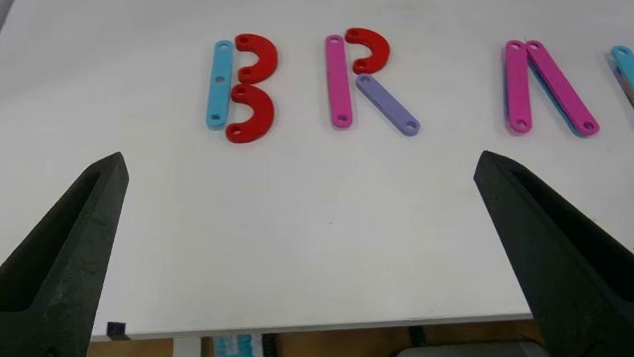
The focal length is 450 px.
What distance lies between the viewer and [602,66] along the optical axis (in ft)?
1.63

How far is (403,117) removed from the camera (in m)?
0.44

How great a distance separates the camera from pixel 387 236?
1.232 ft

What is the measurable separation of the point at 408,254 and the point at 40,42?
17.87 inches

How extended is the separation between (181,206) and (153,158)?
2.36 inches

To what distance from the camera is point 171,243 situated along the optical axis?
1.175ft

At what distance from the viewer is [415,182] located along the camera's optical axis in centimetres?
40.6

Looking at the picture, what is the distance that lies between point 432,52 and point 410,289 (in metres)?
0.27

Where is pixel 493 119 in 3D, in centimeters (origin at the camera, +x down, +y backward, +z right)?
(-5.6, -45.0, 16.8)

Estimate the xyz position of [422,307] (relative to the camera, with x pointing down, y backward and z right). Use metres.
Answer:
(0.097, -0.344, 0.078)

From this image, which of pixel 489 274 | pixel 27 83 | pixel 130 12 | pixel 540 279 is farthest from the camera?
pixel 130 12

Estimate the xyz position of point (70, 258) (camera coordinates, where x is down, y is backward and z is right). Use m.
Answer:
(0.016, -0.084, -0.049)

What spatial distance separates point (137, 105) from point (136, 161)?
0.230 feet

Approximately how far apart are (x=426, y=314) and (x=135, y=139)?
29.7cm

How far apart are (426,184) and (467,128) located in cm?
7.9

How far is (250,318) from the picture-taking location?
33.0cm

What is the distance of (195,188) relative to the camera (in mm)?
388

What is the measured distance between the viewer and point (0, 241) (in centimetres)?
34.7

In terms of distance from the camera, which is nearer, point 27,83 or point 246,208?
point 246,208

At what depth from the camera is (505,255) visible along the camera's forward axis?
0.37m

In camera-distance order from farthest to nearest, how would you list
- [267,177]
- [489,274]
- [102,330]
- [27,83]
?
[27,83], [267,177], [489,274], [102,330]

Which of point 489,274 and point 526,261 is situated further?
point 489,274

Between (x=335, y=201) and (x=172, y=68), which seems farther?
(x=172, y=68)
